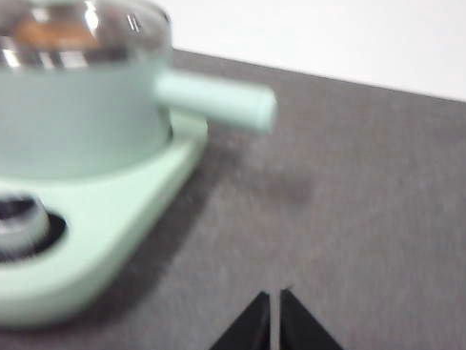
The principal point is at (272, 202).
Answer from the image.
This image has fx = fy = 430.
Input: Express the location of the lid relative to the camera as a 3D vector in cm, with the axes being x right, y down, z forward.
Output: [-15.6, -12.2, 29.3]
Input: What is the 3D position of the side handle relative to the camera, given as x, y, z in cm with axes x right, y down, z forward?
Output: [-2.2, -6.6, 29.0]
